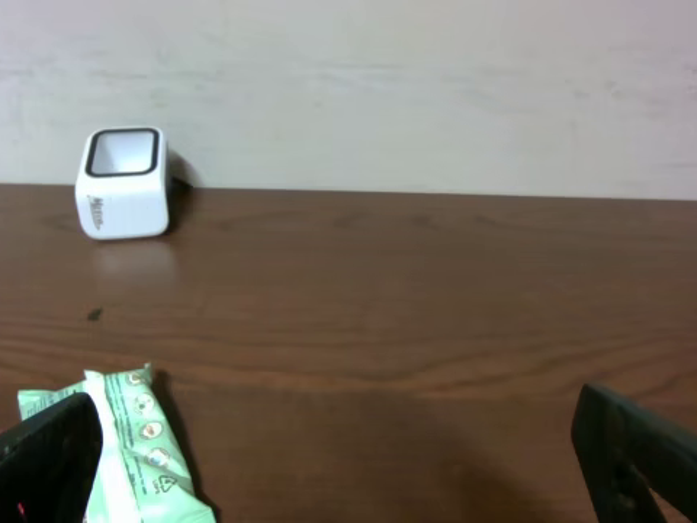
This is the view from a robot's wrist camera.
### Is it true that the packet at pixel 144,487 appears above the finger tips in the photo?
No.

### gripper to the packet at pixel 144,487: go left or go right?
Left.

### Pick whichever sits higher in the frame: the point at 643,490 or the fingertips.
The fingertips.

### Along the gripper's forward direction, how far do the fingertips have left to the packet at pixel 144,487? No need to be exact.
4 inches.

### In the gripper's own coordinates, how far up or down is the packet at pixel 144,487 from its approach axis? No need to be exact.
Down by 5 inches.

